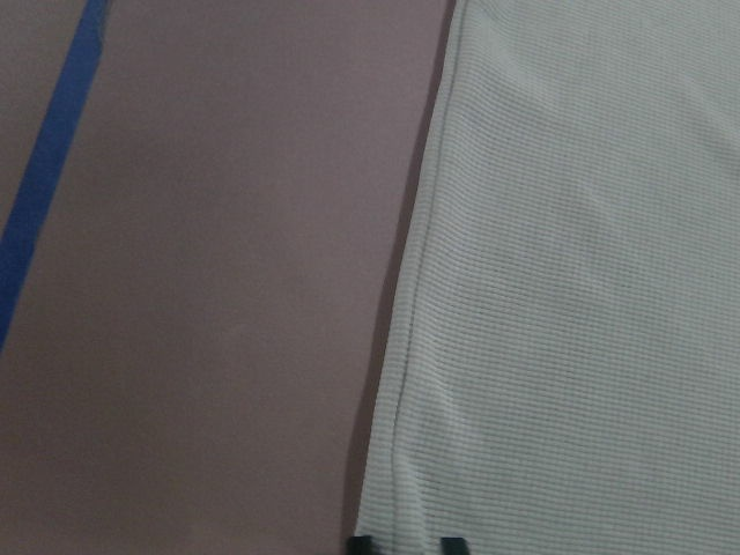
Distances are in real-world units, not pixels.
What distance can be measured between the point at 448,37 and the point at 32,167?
149mm

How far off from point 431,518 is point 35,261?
0.14 metres

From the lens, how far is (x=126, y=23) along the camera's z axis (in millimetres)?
179

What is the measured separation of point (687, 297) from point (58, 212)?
8.49 inches

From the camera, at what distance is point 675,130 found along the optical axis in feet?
0.70

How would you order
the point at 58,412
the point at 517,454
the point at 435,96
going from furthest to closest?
the point at 435,96 > the point at 517,454 > the point at 58,412

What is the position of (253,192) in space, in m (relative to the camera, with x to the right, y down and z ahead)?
(-0.038, -0.029, 0.175)

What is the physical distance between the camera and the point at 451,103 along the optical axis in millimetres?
197

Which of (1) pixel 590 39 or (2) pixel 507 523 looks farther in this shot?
(1) pixel 590 39

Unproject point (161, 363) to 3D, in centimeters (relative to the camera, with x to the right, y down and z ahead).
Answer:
(-6.2, 2.5, 15.9)

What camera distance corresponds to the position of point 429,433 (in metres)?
0.17

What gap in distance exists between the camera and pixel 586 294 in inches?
7.51

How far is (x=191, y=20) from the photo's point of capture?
0.603ft

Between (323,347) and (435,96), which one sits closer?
(323,347)

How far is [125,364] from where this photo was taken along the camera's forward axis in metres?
0.16

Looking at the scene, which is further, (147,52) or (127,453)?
(147,52)

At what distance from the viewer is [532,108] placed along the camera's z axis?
0.20 m

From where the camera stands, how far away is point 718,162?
0.21 m

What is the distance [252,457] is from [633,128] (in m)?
0.18

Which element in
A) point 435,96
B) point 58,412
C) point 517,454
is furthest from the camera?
point 435,96

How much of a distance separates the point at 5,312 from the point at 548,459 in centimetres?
17.2

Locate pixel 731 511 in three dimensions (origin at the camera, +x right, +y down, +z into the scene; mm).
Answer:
(124, 80, 184)

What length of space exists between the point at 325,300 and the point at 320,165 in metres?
0.05
